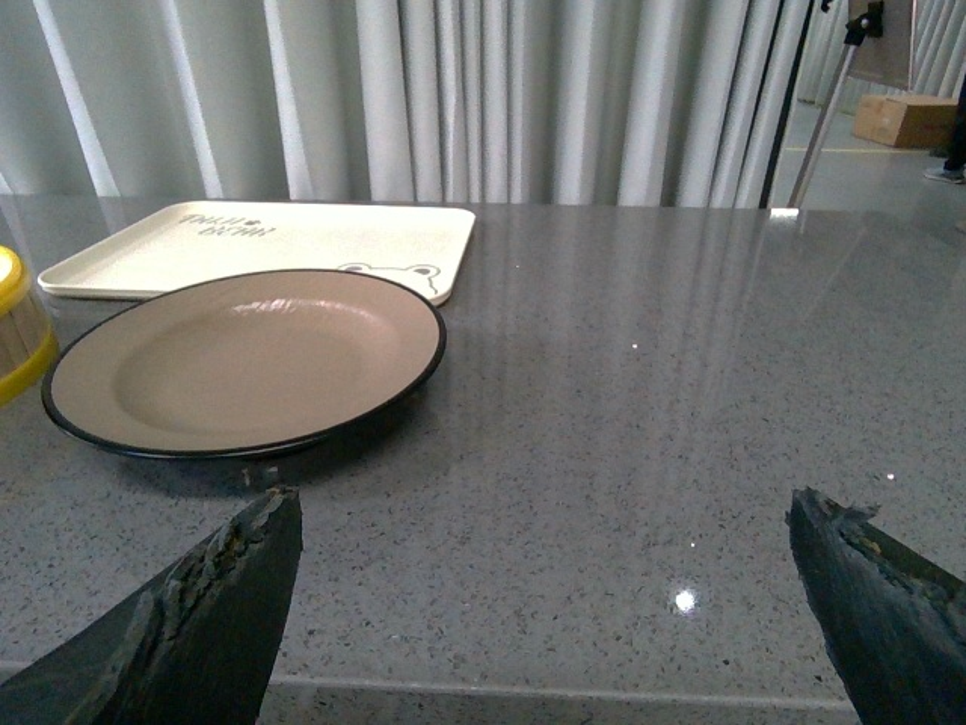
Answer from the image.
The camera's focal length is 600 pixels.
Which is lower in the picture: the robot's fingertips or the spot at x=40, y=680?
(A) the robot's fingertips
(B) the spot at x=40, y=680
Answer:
B
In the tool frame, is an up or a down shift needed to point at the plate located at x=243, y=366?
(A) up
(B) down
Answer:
B
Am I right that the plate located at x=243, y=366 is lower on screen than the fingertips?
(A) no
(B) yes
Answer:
A
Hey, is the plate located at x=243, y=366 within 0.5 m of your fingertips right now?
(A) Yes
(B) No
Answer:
A
